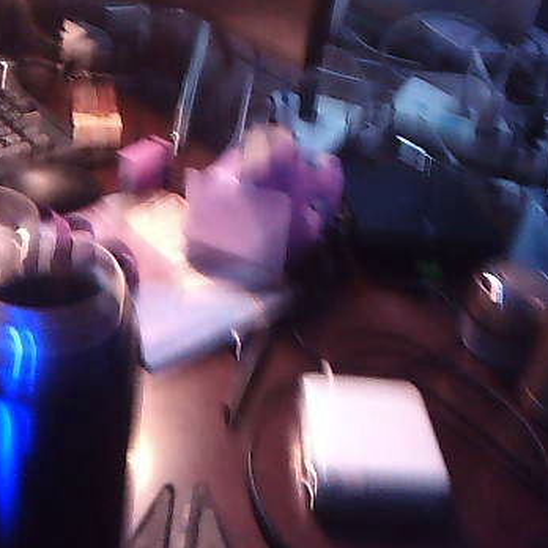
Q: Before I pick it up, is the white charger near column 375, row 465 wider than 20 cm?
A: no
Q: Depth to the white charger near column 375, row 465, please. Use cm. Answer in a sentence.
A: From the lens, the white charger near column 375, row 465 is about 41.1 cm away.
